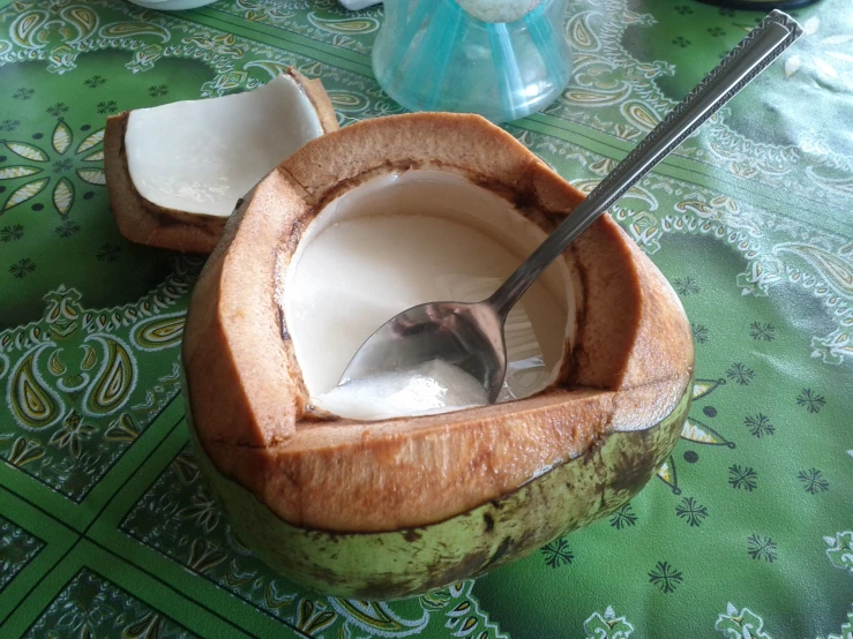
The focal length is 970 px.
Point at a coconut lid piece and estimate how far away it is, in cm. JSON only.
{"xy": [204, 157], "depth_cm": 42.6}
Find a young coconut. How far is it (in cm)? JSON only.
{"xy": [432, 459], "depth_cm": 25.8}
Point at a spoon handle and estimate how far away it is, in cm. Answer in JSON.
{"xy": [658, 147], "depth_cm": 30.1}
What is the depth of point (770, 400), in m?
0.361
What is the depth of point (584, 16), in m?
0.537
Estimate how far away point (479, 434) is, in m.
0.261
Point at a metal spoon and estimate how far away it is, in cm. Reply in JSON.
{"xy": [488, 315], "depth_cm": 31.5}
